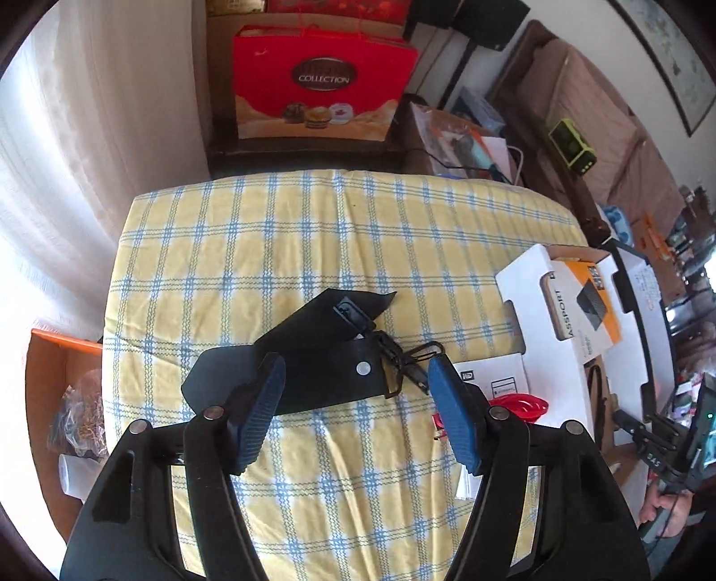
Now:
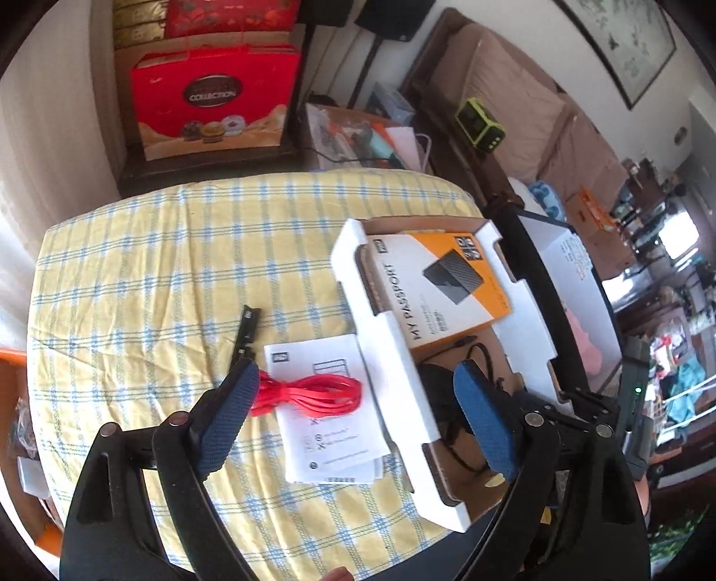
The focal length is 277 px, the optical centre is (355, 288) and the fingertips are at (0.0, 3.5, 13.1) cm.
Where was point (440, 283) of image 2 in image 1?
[586, 310]
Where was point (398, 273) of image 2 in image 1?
[564, 299]
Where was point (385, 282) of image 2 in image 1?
[557, 308]
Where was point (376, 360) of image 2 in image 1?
[545, 381]
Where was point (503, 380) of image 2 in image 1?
[606, 400]
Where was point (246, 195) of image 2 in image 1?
[410, 194]
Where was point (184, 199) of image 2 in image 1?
[341, 187]
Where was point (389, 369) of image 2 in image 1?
[565, 389]
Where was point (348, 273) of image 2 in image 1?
[526, 295]
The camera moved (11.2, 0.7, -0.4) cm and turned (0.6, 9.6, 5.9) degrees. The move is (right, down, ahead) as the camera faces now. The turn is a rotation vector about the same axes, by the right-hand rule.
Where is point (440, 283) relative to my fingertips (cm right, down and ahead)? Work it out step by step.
Match in image 1: (586, 310)
Lens distortion: too large to triangulate
Depth ≈ 23.3 cm
Right of the camera ≈ 7.3 cm
Down from the camera ≈ -0.5 cm
Offset = (right, down, depth) − fingertips = (7.3, -0.5, 23.3) − (0.0, 3.5, 13.1) = (7.3, -4.0, 10.2) cm
Between the fingers? no
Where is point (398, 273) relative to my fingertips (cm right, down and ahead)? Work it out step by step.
Match in image 1: (564, 299)
Lens distortion: too large to triangulate
Depth ≈ 22.2 cm
Right of the camera = (x − centre x) × depth / focal length = (398 − 355) × 22.2 / 277 = 3.4 cm
Down from the camera = (y − centre y) × depth / focal length = (273 − 288) × 22.2 / 277 = -1.2 cm
Offset = (right, down, depth) − fingertips = (3.4, -1.2, 22.2) − (0.0, 3.5, 13.1) = (3.4, -4.7, 9.1) cm
Between the fingers? no
